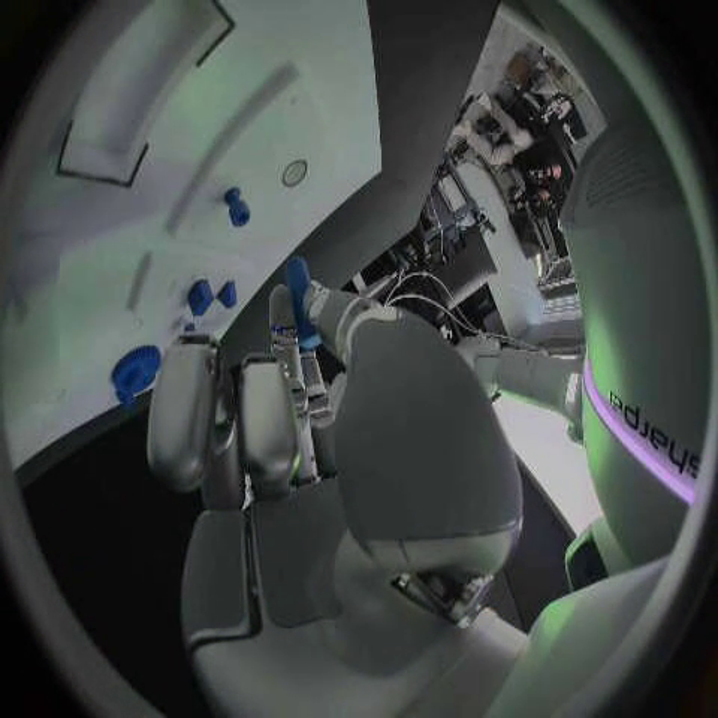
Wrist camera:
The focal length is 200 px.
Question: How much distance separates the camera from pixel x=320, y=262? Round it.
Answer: The camera is 34 centimeters from pixel x=320, y=262.

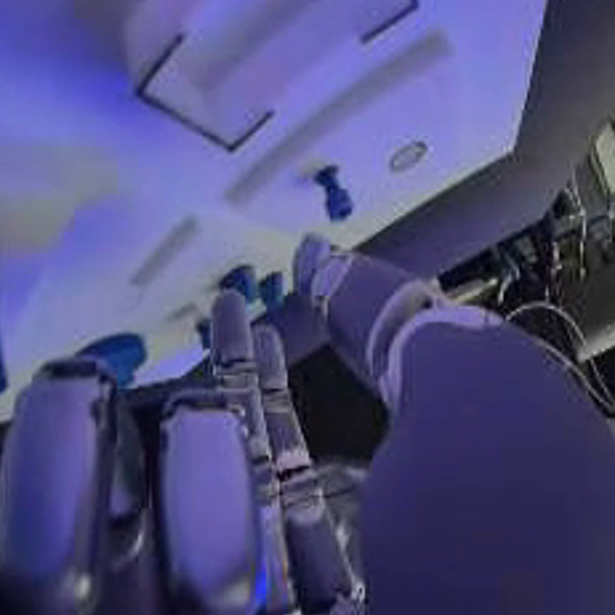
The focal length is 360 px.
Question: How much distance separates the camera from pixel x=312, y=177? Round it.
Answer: The camera is 17 centimeters from pixel x=312, y=177.

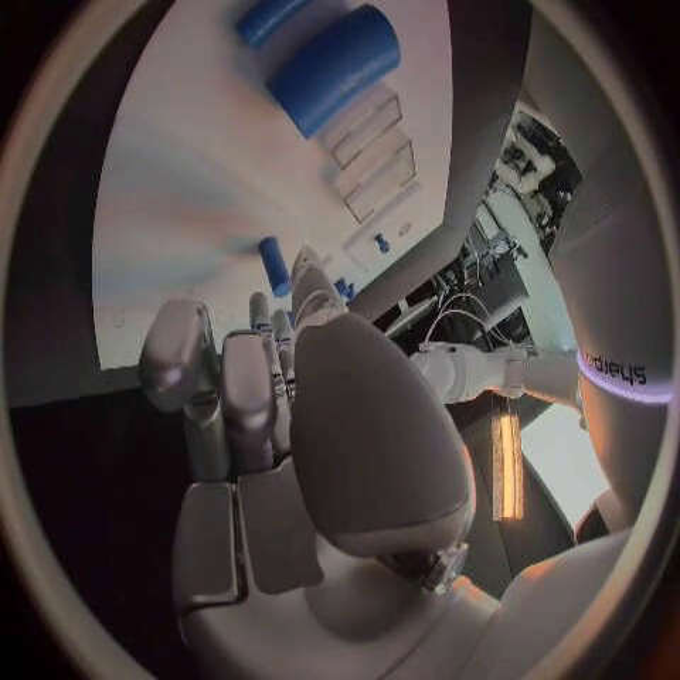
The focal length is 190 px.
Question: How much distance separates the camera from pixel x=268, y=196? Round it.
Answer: The camera is 11 centimeters from pixel x=268, y=196.

